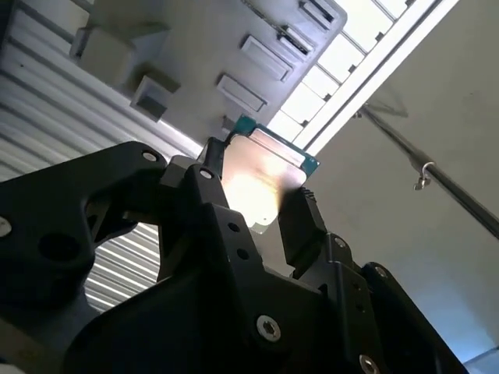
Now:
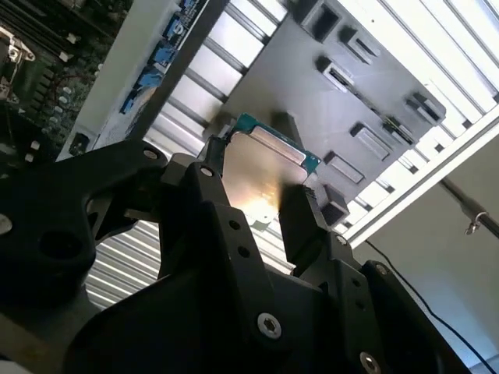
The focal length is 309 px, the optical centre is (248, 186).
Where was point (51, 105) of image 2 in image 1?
out of view
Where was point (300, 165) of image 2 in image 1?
moved
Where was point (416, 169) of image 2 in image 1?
[328, 95]
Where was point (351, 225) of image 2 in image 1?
hidden
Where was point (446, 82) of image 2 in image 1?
out of view
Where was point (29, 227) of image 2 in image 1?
on the gripper
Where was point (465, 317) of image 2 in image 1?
[457, 308]
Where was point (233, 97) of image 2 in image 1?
[98, 4]
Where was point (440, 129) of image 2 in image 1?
[345, 41]
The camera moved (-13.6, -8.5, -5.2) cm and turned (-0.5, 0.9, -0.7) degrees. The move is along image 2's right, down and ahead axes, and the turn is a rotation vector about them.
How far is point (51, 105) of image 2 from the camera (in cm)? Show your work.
In image 1: out of view, so can't triangulate
Estimated depth ≈ 34.2 cm
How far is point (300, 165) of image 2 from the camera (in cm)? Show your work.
In image 1: it moved, so can't triangulate
Estimated depth ≈ 14.7 cm
